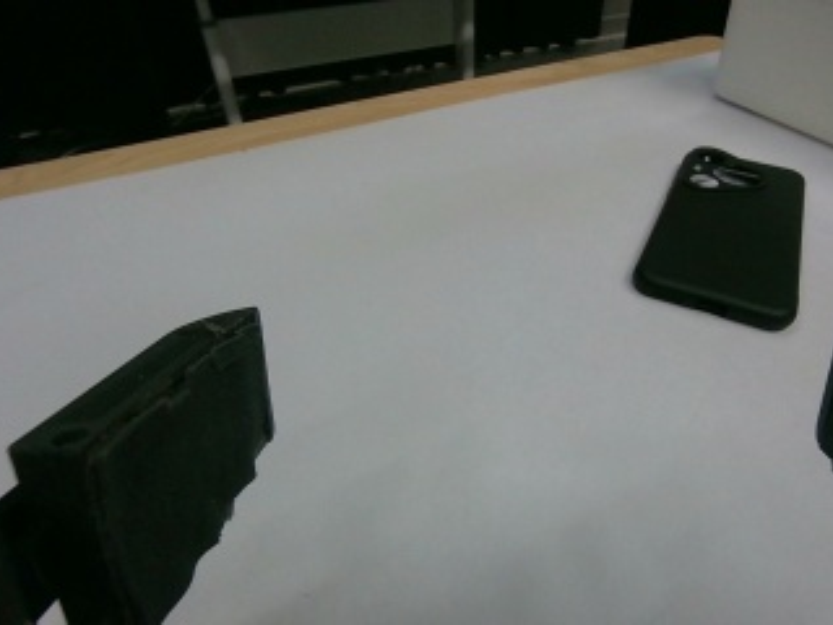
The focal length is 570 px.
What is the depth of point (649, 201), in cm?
34.9
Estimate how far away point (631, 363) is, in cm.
24.4
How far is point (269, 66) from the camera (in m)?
1.573
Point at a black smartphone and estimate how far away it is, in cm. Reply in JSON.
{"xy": [719, 261], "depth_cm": 28.8}
